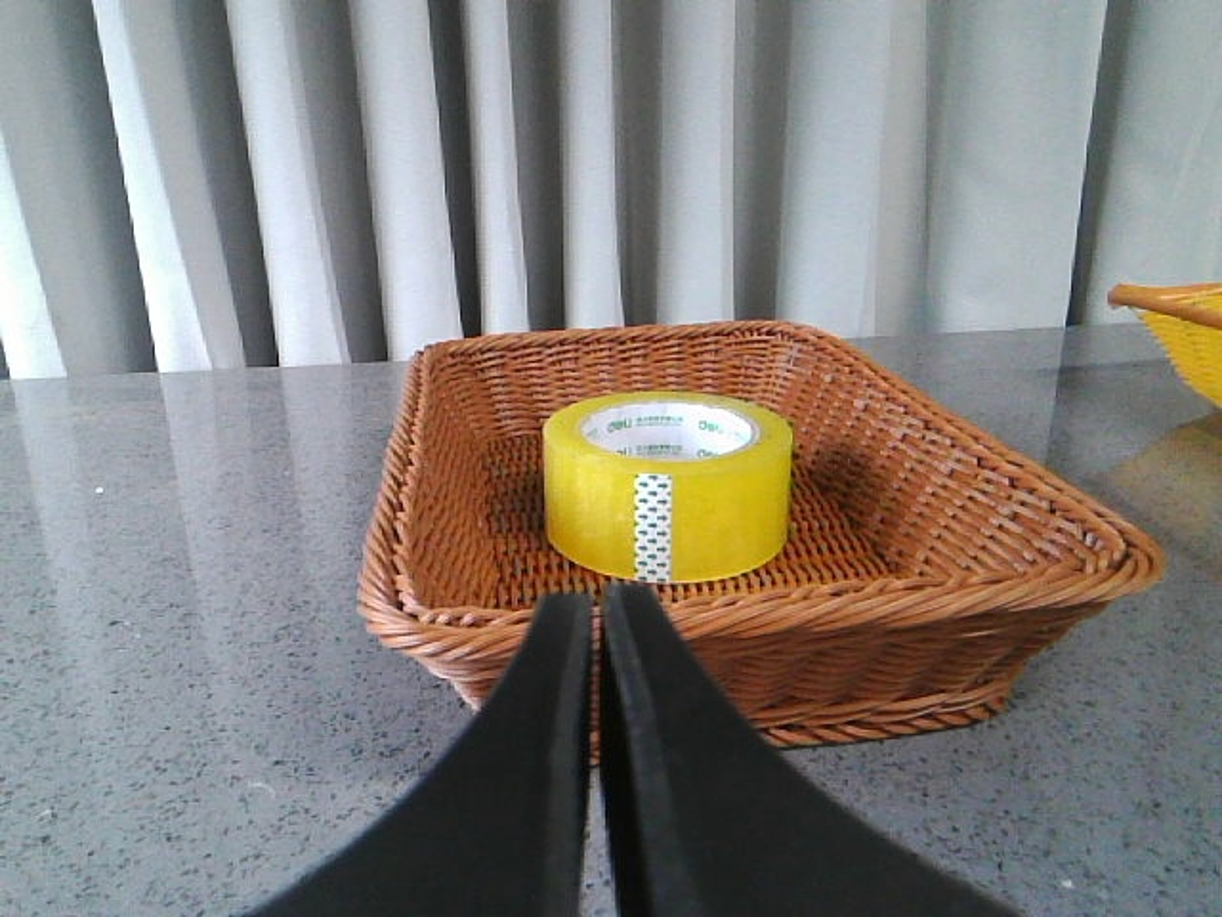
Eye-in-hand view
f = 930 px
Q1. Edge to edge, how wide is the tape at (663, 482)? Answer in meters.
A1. 0.104 meters

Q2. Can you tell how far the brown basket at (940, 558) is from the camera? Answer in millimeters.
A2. 371 millimeters

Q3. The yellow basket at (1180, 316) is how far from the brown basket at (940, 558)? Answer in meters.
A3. 0.311 meters

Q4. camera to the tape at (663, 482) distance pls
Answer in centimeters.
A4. 36.4 centimeters

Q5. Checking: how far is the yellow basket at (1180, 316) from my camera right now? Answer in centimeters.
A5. 56.7 centimeters

